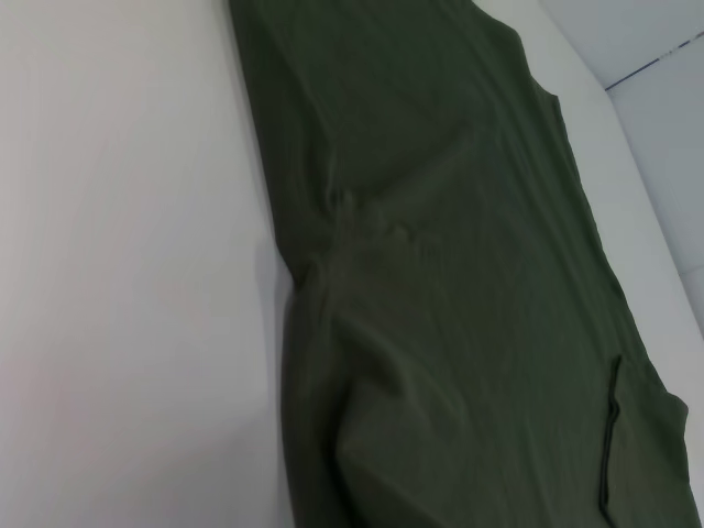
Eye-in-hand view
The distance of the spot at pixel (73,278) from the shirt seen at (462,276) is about 0.257 m.
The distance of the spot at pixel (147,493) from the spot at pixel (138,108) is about 0.142 m.
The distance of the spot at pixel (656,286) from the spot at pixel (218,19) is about 0.714 m.
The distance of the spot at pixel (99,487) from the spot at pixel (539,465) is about 0.274 m.
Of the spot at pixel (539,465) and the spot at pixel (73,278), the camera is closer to the spot at pixel (73,278).
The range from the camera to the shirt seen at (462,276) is 0.408 m.
